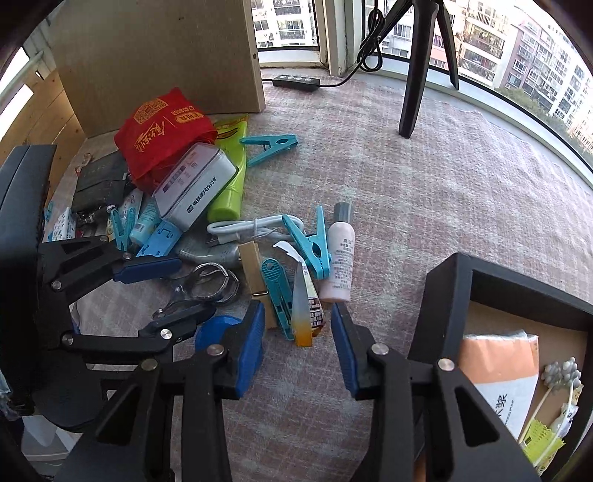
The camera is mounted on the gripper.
The distance from the teal peg near (276, 293) to the container near (441, 315) is 100 mm.
The distance from the coffee creamer sachet near (306, 312) to point (295, 329) is 11 mm.
The distance from point (287, 442) to point (407, 221) is 191 mm.
The distance from point (450, 107) to point (452, 162) is 119 mm.
